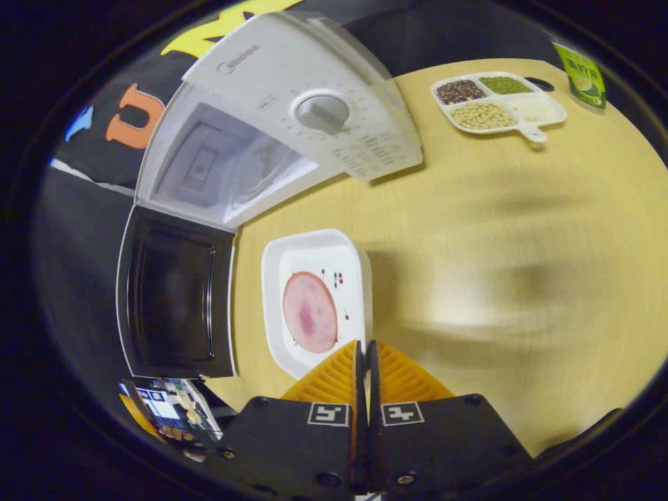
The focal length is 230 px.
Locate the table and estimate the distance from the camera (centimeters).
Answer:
[538, 243], 12.6 centimeters

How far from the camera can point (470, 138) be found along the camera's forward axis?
17.0cm

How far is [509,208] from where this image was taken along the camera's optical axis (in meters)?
0.140

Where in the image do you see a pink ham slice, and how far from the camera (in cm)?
(310, 312), 19.6 cm

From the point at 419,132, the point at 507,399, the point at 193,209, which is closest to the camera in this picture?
the point at 507,399

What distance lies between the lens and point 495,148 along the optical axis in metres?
0.153

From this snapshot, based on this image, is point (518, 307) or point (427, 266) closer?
point (518, 307)

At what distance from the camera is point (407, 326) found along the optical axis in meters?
0.181

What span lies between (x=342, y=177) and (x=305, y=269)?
0.147m

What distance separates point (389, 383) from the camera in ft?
0.287

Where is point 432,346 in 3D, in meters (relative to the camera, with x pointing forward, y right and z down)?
(0.162, 0.082, 0.093)

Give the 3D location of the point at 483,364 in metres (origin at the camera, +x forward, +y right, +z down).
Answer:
(0.129, 0.119, 0.106)

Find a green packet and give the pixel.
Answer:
[581, 75]

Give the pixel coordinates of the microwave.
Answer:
(301, 104)

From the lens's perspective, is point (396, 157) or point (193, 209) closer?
point (396, 157)

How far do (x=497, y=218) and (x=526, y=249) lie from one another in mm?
39

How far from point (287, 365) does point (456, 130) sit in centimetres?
33.4

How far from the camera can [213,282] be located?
1.158 ft

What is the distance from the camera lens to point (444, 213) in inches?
7.16

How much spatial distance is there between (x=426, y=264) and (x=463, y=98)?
0.233 meters

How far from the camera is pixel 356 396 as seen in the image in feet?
0.258

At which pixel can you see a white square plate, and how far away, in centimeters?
[301, 253], 21.5 centimeters
